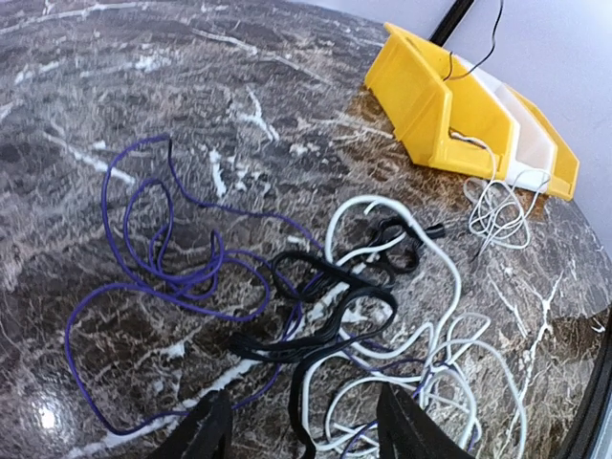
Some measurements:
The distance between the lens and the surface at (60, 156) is 16.7 centimetres.
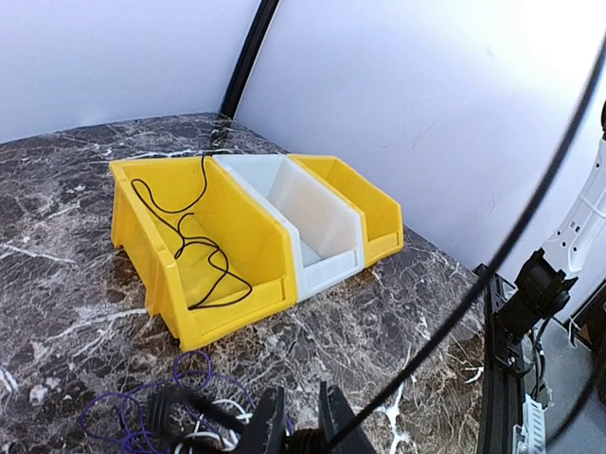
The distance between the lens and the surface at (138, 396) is 19.0 centimetres.
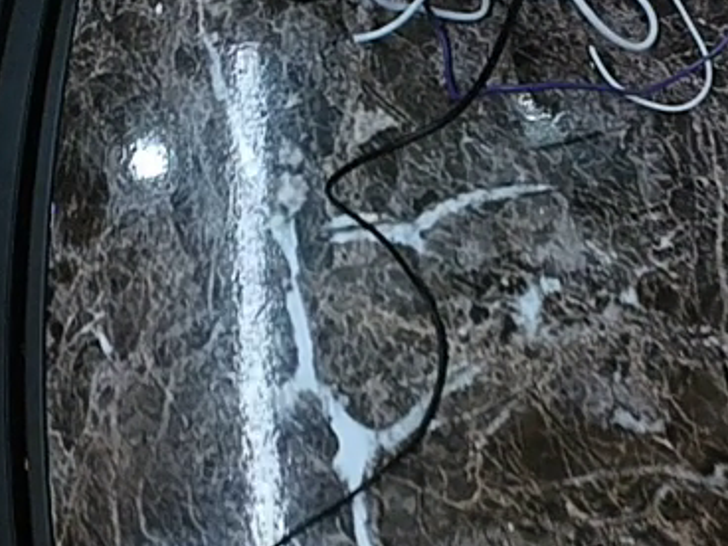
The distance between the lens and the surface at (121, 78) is 24.7 centimetres.
